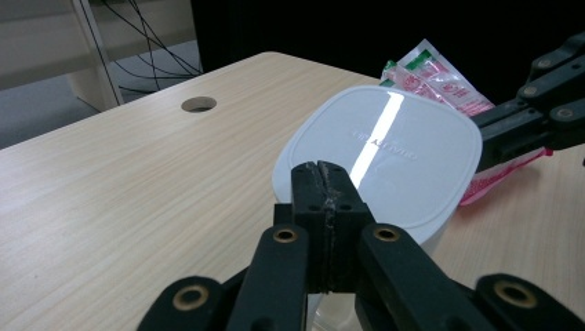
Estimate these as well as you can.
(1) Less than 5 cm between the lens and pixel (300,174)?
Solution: nope
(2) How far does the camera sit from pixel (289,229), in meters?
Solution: around 0.074 m
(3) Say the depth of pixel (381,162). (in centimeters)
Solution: around 12.5 cm
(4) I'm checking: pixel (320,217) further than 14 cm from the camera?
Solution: nope
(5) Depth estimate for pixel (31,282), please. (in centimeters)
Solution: around 21.1 cm
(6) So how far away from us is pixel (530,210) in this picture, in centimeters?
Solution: around 27.9 cm
